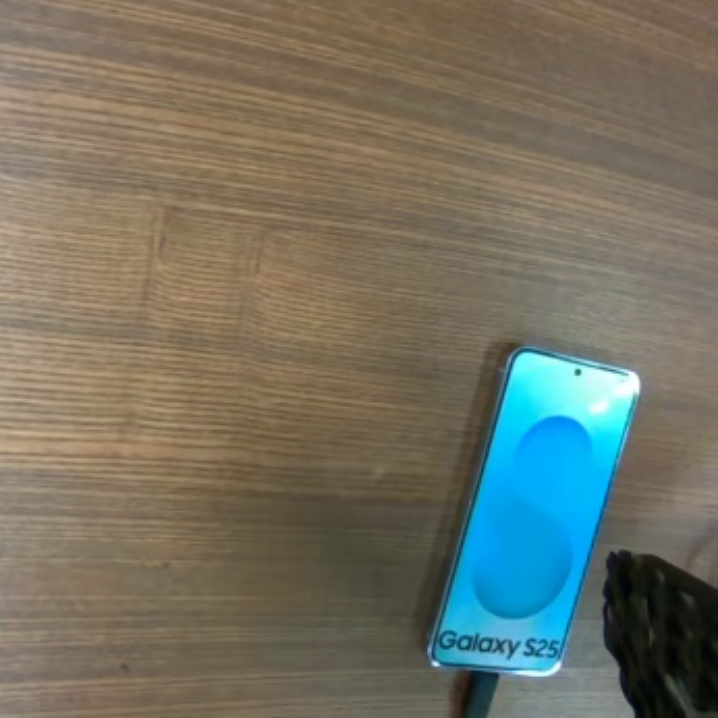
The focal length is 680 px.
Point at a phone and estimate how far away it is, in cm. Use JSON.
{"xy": [565, 405], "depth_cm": 29.5}
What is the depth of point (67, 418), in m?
0.24
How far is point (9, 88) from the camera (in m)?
0.23
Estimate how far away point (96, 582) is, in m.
0.26
